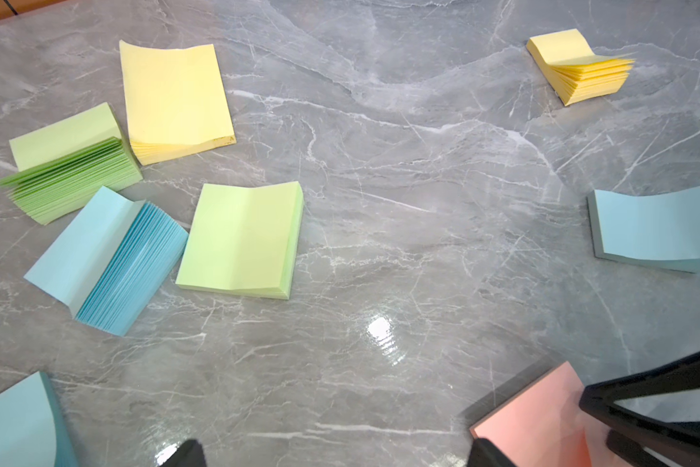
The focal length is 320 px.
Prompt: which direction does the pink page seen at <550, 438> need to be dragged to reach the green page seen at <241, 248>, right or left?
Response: left

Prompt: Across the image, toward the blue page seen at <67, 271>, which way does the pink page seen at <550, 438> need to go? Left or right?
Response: left

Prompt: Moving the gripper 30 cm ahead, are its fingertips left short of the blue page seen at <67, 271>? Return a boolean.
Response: False

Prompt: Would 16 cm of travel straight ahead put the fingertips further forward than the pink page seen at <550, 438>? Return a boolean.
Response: True

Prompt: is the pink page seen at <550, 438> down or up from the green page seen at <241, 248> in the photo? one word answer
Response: down

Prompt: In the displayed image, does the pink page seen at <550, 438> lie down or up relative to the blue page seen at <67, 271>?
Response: down

